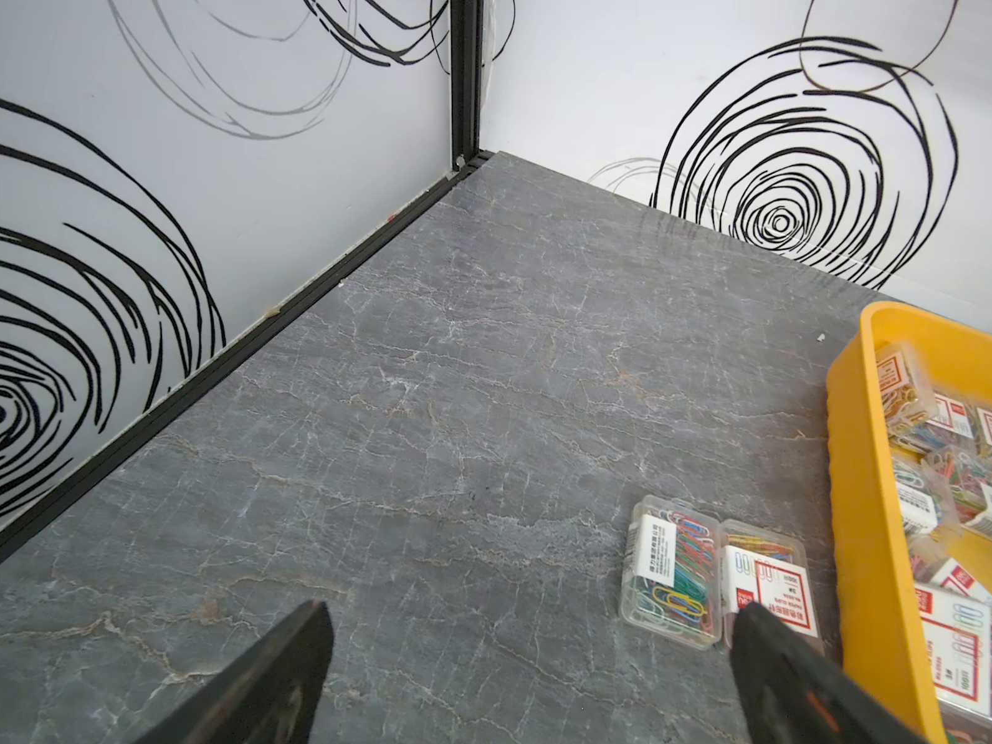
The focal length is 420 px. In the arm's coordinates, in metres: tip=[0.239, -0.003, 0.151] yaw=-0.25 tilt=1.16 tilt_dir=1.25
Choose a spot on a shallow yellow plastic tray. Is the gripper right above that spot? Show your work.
Shallow yellow plastic tray: at (882, 637)
Where the gripper would land: (483, 686)
Offset right in the image ≈ 0.190 m
Offset up in the image ≈ 0.016 m
Image right, in the arm's axes = (cos(yaw), sin(yaw)) = (cos(-0.25), sin(-0.25)) = (0.969, -0.247)
Image up, in the arm's axes = (-sin(yaw), cos(yaw)) = (0.247, 0.969)
Move = offset right · image right + offset up · image up = 0.190 · (0.969, -0.247) + 0.016 · (0.247, 0.969) = (0.188, -0.031) m
New position = tip + move = (0.239, -0.003) + (0.188, -0.031) = (0.427, -0.034) m
Distance to move = √(0.188² + (-0.031)²) = 0.191 m
Lined up (within 0.02 m)? 0.191 ≥ 0.02, so no
